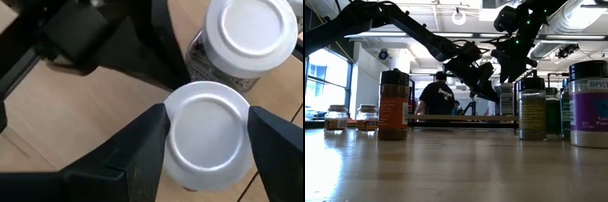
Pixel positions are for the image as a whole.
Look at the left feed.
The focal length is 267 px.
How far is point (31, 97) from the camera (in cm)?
20.2
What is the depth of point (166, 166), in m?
0.10
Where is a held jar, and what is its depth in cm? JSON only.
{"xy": [208, 133], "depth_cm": 10.7}
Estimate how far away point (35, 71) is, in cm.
20.6
